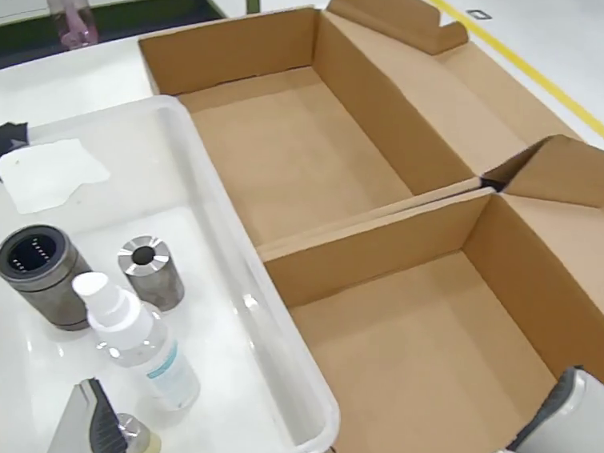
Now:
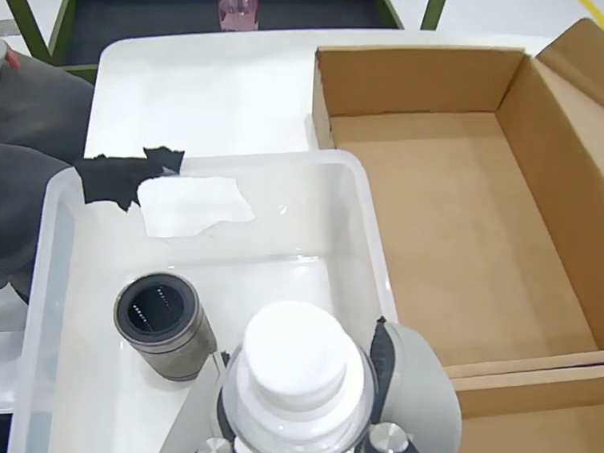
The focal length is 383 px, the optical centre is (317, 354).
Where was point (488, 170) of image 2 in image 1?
[315, 110]
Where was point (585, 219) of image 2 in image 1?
[392, 121]
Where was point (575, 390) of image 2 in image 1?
[404, 237]
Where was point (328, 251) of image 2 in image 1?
[188, 197]
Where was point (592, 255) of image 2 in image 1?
[405, 147]
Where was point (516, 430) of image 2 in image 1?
[378, 292]
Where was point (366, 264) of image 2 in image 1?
[200, 174]
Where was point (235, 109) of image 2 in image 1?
[84, 110]
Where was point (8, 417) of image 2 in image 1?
out of view
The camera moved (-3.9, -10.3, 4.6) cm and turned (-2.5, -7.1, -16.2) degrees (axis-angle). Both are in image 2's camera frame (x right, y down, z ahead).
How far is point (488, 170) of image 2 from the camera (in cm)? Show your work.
Same point in image 1: (315, 110)
Lens distortion: too large to triangulate
Depth by eye ≈ 37.7 cm
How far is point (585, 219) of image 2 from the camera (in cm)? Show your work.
Same point in image 1: (392, 121)
Lens distortion: too large to triangulate
Depth by eye ≈ 31.3 cm
